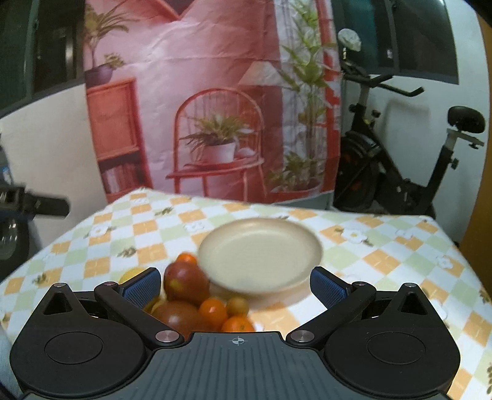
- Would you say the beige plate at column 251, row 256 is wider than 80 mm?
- yep
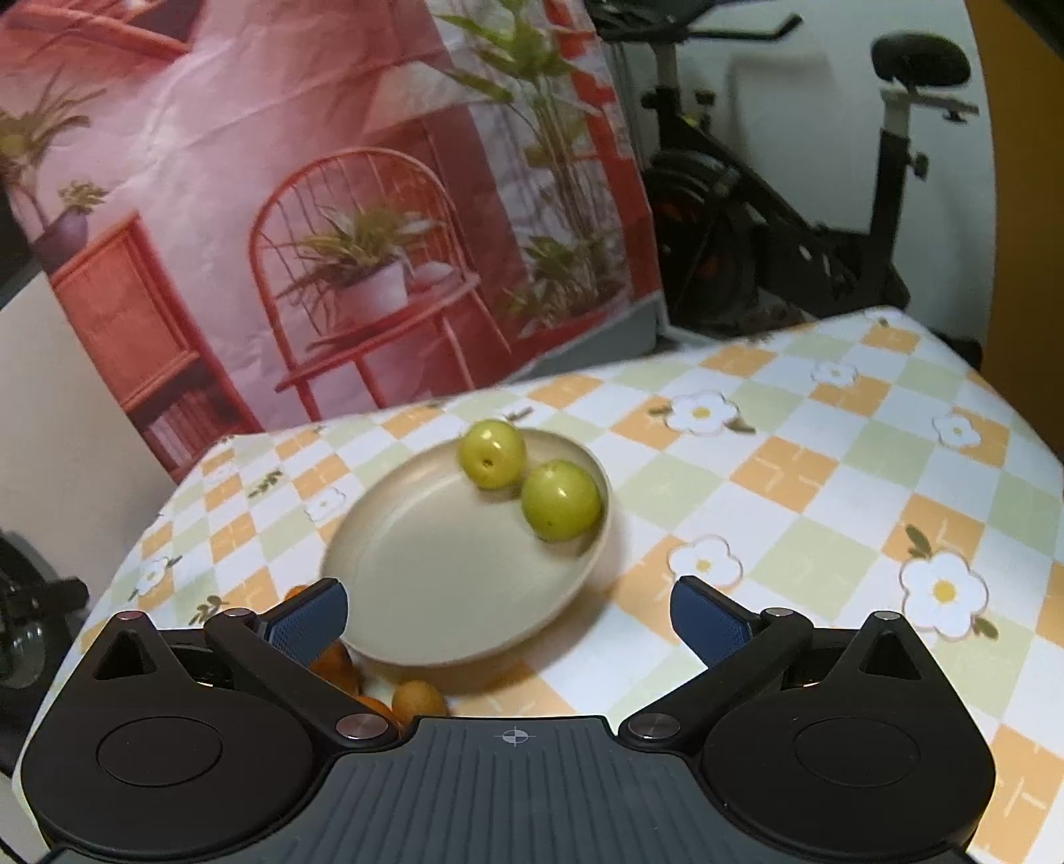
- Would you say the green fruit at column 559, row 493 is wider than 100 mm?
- nope
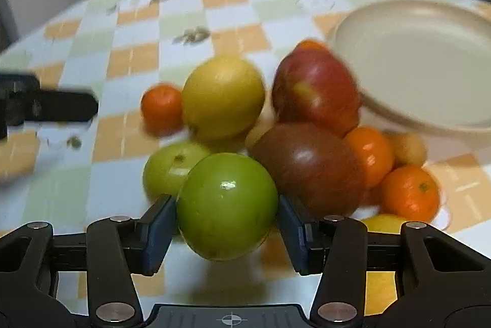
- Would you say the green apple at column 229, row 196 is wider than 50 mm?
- nope
